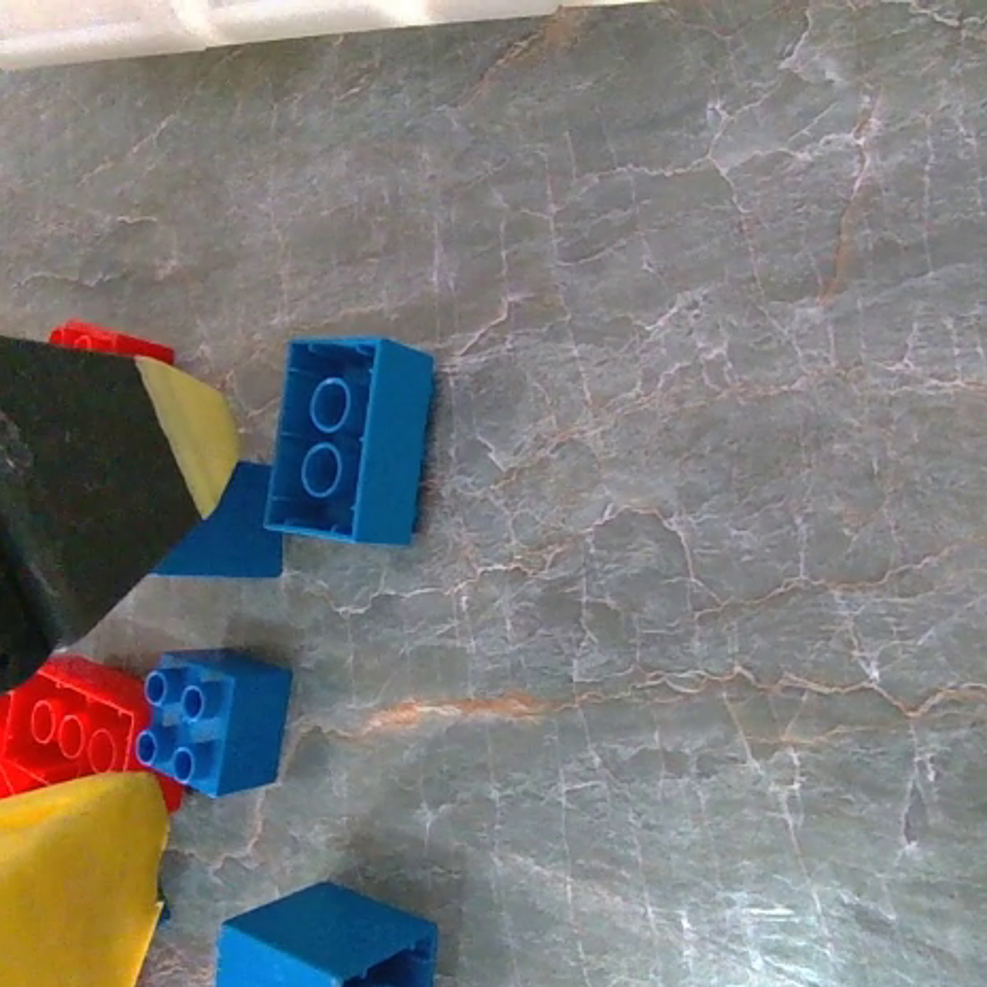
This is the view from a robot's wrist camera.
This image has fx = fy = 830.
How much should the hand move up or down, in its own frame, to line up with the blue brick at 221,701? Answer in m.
0.07m down.

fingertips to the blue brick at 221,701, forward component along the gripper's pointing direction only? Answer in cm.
10cm.

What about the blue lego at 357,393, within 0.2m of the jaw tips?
Yes.

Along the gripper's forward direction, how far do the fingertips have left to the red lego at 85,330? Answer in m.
0.19m.

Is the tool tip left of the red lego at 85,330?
No.

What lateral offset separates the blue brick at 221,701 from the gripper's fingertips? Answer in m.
0.09m to the left.

